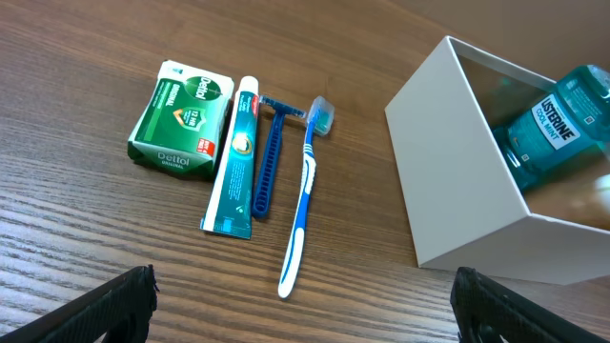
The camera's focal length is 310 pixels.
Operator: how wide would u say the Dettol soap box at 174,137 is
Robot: 52 mm
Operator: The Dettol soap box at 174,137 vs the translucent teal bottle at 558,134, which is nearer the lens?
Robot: the Dettol soap box
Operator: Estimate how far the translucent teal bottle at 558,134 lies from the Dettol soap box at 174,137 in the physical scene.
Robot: 350 mm
